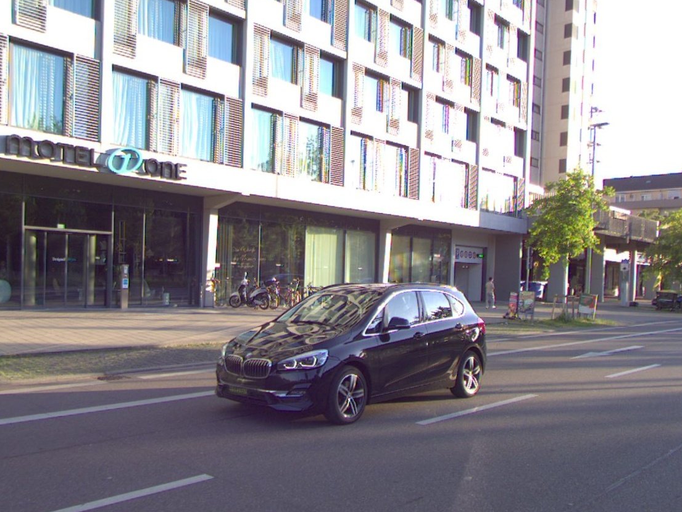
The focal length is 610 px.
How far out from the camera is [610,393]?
9.37 metres

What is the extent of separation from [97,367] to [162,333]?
439cm

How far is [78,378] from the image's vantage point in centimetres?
917

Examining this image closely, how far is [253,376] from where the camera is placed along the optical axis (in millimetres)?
7012

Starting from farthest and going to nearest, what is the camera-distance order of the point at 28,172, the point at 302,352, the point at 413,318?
the point at 28,172
the point at 413,318
the point at 302,352

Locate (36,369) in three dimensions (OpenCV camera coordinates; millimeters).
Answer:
(-4998, 1783, 9362)

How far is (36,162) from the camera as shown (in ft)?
53.9

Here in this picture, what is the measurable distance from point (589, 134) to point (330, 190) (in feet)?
182

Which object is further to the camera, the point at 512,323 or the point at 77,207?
the point at 77,207

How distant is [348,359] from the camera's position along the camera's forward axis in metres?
6.78

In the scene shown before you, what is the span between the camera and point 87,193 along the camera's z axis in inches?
775

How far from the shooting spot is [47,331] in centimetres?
1319

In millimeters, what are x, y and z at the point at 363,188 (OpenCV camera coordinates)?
(874, -2832, 27444)

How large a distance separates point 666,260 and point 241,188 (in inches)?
1332

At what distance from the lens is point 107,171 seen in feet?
59.2

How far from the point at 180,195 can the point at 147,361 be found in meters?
12.6

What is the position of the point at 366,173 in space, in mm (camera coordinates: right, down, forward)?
(1054, -3577, 28295)

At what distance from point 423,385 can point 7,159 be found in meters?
13.7

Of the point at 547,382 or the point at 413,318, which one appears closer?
the point at 413,318

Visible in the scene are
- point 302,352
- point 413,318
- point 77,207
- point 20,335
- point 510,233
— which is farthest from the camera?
point 77,207

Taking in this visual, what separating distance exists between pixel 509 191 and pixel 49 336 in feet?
105

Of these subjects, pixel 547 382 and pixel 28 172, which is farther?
pixel 28 172

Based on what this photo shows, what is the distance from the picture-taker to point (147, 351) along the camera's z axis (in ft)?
39.3
